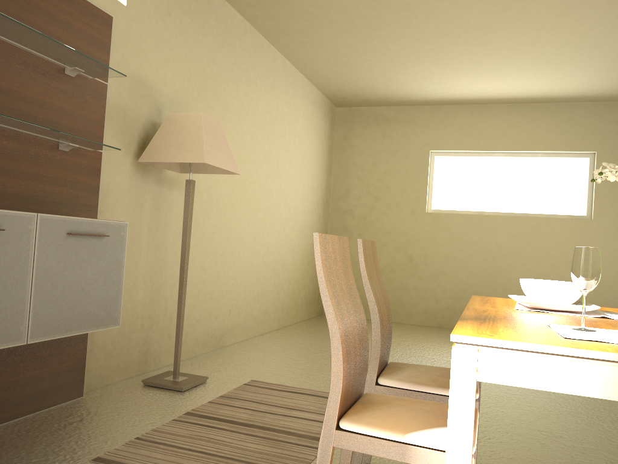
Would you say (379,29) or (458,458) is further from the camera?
(379,29)

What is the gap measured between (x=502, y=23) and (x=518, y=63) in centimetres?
102

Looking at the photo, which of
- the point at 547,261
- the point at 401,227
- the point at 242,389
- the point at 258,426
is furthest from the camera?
the point at 401,227

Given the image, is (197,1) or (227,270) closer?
(197,1)

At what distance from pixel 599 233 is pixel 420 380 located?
5482 mm

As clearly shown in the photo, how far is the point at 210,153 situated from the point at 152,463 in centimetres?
185

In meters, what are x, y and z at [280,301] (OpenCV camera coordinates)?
(-0.33, 0.79, 6.10)

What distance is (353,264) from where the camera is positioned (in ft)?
24.8

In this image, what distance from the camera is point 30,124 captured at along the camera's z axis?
7.80 ft

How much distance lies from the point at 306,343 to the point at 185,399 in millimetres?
2234

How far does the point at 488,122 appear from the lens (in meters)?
7.05

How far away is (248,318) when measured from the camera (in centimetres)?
532

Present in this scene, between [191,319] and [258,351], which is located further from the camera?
[258,351]

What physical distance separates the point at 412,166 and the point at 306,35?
2804mm

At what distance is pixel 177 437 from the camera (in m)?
2.60

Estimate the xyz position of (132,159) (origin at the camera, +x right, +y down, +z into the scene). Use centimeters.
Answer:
(-115, -47, 350)

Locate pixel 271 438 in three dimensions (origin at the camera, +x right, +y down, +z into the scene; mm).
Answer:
(-188, 1030, 2667)

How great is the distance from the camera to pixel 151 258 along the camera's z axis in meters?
3.76

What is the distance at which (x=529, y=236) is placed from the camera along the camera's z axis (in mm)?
6826

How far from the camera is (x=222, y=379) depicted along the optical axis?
3.76m

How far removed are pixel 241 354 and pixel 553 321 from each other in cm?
331

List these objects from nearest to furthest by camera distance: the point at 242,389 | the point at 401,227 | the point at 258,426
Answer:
1. the point at 258,426
2. the point at 242,389
3. the point at 401,227

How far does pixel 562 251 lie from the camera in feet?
22.0
